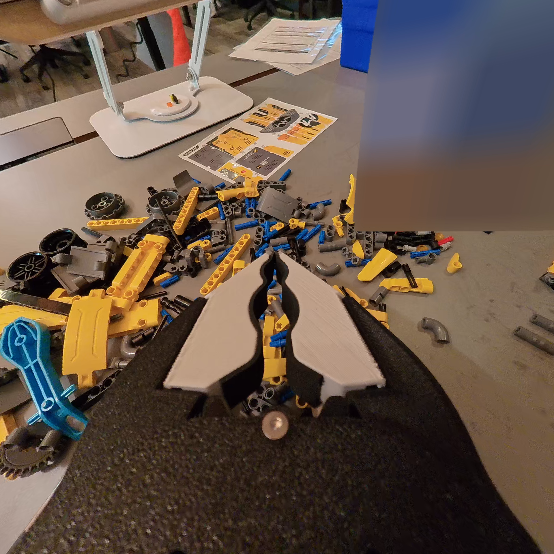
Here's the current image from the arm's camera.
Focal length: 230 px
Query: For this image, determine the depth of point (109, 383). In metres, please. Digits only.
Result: 0.161
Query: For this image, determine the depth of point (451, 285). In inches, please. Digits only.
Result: 7.5
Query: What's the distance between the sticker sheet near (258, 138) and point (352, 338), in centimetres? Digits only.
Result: 32.7
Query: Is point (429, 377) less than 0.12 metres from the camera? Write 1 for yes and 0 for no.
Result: 1
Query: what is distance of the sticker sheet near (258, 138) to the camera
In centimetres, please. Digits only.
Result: 32.2
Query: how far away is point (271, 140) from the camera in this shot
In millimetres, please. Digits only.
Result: 316
